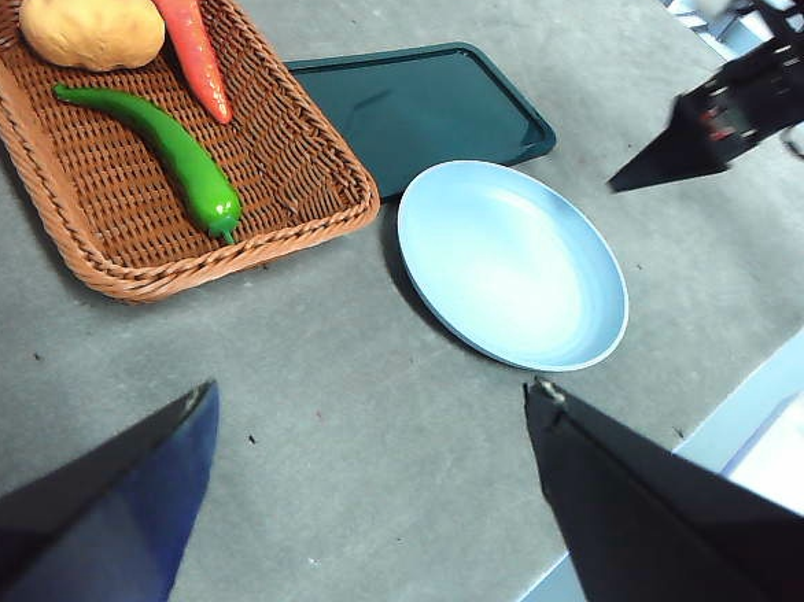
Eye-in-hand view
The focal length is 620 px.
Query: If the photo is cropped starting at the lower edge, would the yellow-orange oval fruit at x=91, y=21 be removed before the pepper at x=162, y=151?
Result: no
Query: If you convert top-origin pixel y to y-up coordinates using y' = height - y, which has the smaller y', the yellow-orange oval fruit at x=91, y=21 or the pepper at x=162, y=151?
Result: the pepper
